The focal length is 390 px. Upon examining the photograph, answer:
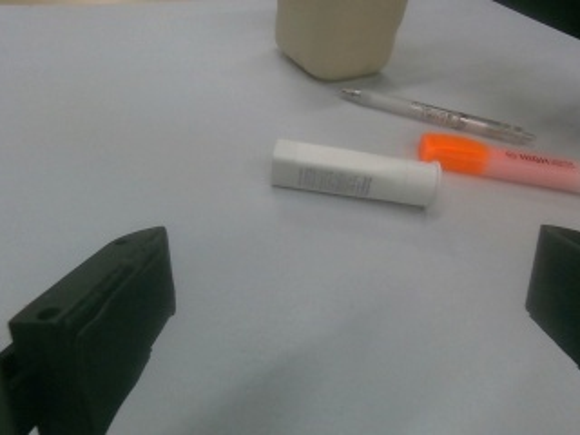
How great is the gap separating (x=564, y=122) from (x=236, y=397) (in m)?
0.344

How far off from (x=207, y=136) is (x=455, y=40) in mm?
333

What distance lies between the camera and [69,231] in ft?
0.586

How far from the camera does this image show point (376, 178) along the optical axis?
0.670 feet

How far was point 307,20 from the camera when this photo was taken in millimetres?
282

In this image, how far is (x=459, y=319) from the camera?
16.9 cm

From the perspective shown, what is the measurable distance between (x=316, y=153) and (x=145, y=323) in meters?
0.146

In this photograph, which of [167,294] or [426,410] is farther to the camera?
[426,410]

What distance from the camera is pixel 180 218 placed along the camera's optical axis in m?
0.191

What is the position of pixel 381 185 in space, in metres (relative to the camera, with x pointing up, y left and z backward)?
(0.017, -0.048, -0.206)

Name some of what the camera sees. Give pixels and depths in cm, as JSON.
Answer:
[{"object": "orange highlighter", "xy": [508, 164], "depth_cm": 24.1}, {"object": "white tube", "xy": [354, 171], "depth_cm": 20.4}]

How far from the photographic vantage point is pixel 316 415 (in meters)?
0.135

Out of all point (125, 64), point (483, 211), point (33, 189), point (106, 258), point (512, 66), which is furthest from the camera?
point (512, 66)

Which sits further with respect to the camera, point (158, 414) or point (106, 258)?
point (158, 414)

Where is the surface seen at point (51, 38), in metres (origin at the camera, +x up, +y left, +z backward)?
(0.134, 0.179, -0.305)

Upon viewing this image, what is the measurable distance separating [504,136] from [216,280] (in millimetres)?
242

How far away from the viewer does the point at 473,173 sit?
9.66 inches

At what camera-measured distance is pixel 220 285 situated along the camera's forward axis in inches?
6.61
